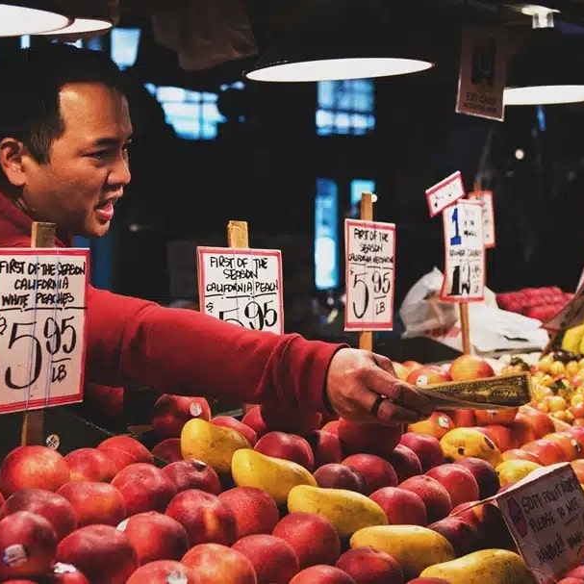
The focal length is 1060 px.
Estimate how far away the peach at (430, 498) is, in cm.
241.4
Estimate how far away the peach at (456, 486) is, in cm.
252.7
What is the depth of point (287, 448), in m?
2.436
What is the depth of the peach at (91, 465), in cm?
217.0
